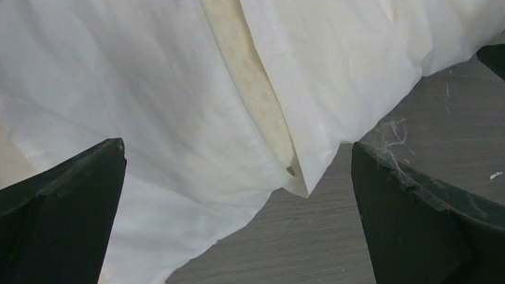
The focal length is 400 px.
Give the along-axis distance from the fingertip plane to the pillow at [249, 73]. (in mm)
118 millimetres
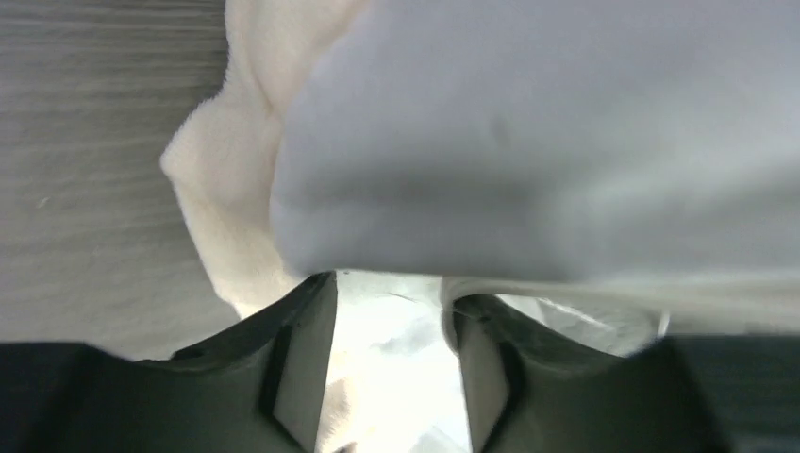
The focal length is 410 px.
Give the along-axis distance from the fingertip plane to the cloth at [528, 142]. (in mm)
46 millimetres
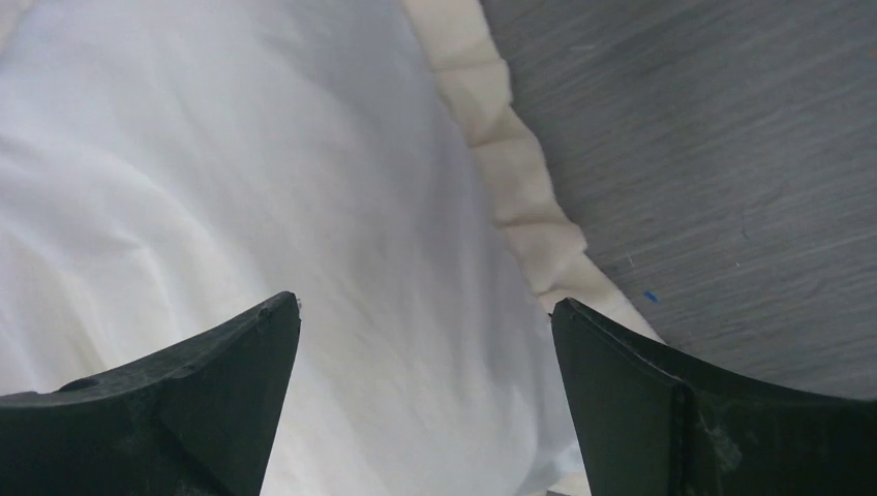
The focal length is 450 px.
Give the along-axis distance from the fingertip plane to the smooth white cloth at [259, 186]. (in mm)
107 millimetres
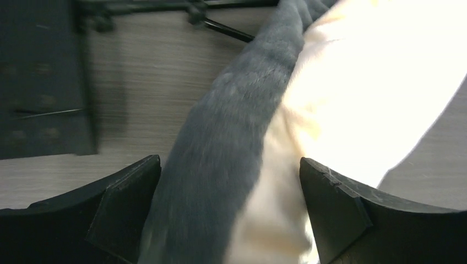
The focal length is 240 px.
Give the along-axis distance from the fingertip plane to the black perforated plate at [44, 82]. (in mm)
158 millimetres
